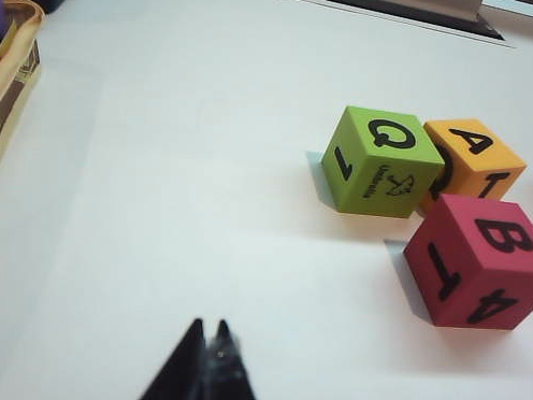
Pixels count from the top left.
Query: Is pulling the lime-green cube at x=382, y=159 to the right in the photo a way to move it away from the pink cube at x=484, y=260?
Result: no
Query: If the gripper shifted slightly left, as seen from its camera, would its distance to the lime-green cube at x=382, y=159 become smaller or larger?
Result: larger
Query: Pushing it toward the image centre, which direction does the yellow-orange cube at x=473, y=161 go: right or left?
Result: left
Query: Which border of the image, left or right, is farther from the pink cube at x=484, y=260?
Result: left
